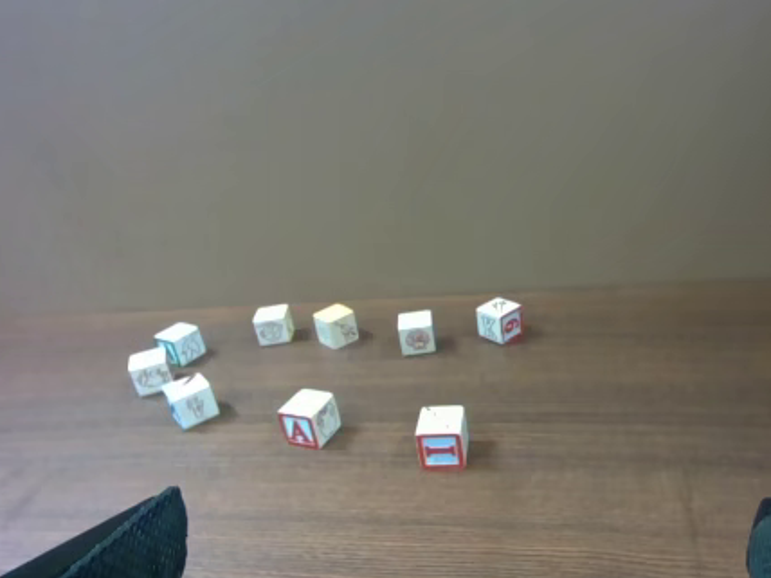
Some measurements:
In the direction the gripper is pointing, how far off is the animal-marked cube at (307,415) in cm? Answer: 26.8 centimetres
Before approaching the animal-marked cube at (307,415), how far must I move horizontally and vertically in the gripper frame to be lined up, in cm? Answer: left by 11.4 centimetres; down by 16.3 centimetres
